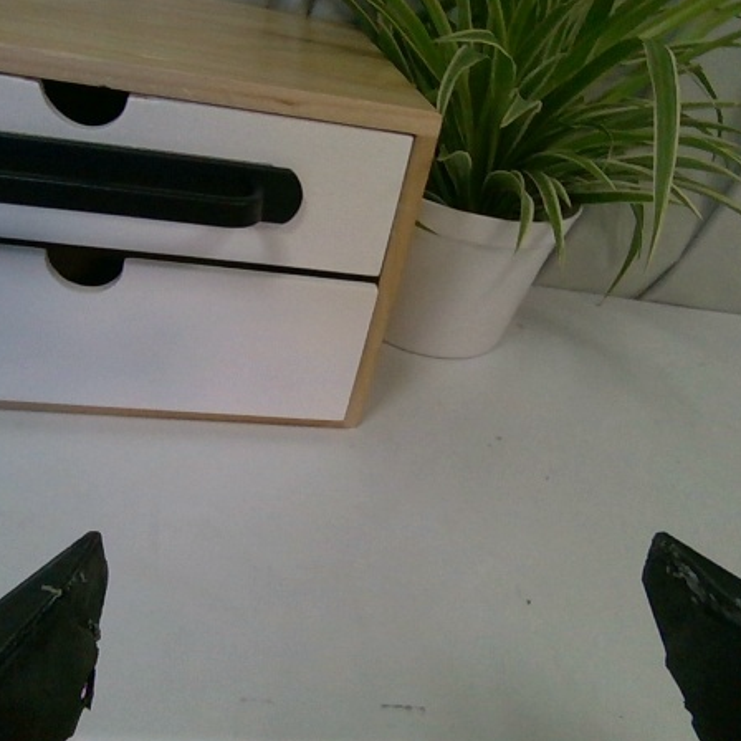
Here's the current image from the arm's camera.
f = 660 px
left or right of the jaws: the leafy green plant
right
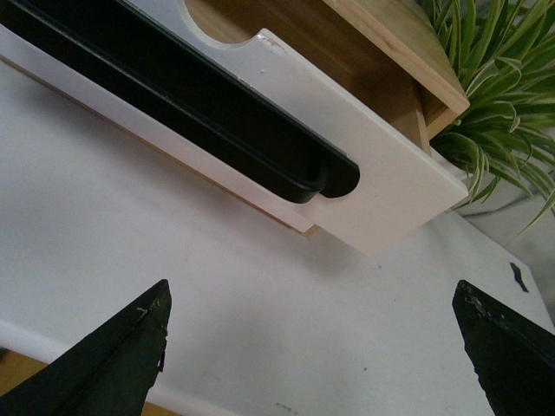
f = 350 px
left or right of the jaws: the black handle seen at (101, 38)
left
